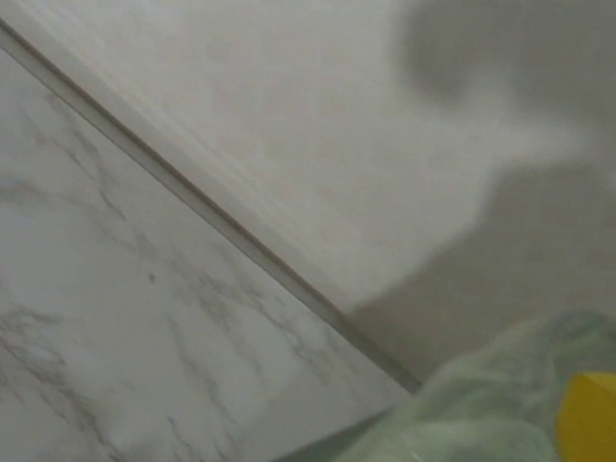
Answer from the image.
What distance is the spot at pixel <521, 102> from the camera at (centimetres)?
I'd estimate 46.0cm.
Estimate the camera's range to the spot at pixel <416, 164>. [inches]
Close to 20.3in.
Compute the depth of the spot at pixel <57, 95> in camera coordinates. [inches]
Somewhere near 19.7in.
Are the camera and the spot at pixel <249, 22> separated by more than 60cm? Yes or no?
no
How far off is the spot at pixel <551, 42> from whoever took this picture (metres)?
Approximately 0.427m.
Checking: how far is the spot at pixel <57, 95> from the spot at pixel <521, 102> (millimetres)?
376mm or so.
